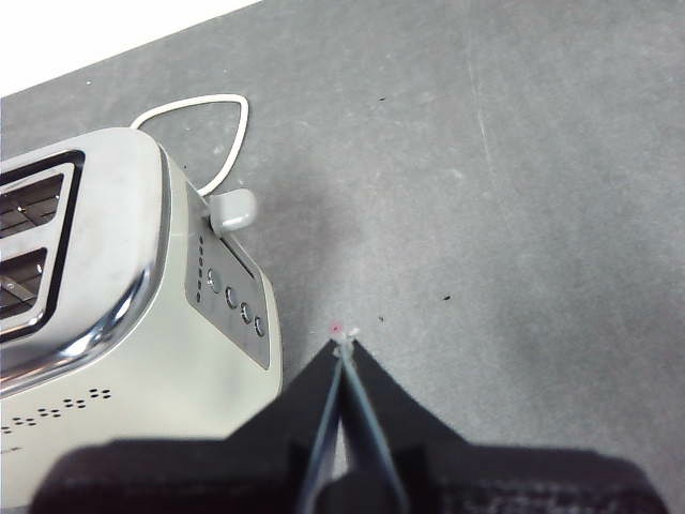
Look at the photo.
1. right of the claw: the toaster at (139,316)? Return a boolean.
false
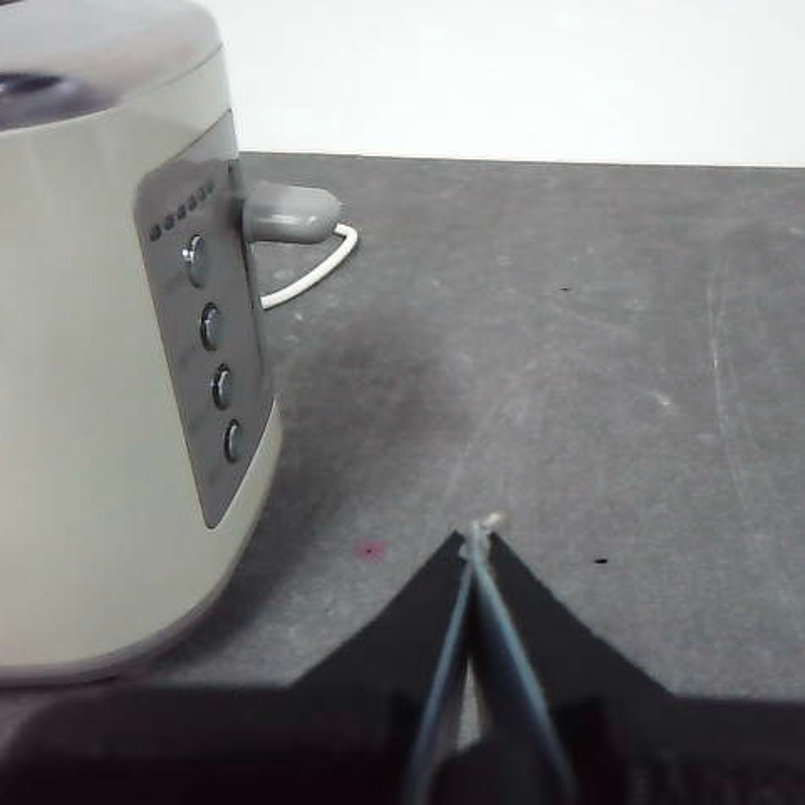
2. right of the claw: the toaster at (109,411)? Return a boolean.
false
